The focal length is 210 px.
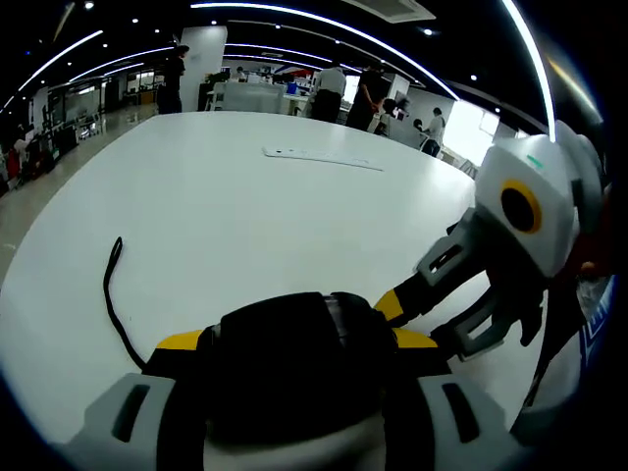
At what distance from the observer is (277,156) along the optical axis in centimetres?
37.5

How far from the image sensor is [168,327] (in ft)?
0.36

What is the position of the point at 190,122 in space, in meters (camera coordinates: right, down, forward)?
(-0.370, -0.378, 0.517)

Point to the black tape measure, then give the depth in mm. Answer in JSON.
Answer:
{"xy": [295, 377], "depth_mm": 49}

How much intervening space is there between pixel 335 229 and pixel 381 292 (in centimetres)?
9.2

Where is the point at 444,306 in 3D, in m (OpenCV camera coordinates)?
(0.155, 0.075, 0.181)

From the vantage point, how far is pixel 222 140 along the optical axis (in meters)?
0.40

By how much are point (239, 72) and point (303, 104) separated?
12.576 feet

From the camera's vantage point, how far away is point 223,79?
2256 millimetres

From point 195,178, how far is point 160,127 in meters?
0.44

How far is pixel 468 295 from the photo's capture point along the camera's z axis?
201mm

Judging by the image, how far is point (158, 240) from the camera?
162 mm

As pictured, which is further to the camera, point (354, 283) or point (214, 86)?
point (214, 86)

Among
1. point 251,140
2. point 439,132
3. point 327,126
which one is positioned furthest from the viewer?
point 439,132

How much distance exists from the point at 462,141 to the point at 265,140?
19.254 ft

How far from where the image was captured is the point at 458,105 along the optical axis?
11.552ft

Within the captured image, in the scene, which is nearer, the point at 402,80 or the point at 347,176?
the point at 347,176

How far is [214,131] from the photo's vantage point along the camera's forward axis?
45.0cm
